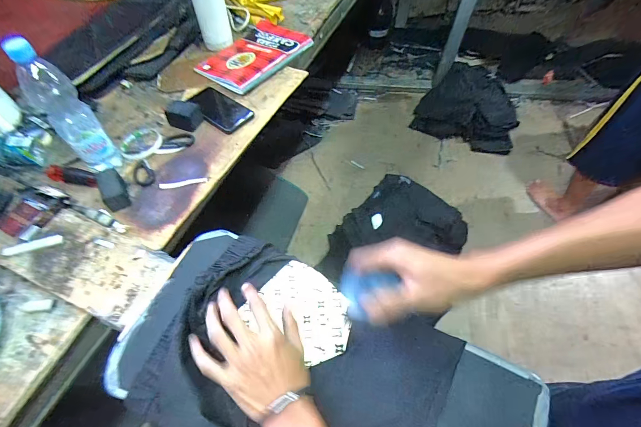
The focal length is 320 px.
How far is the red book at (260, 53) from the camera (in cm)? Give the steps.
Opposite edges: (194, 70), (312, 41)
Real span ~ 29.9 cm
Span in pixels = sqrt((312 - 194)**2 + (70 - 41)**2) = 122 px
Depth = focal length * real span / span in pixels = 320 * 29.9 / 122 = 78.4 cm
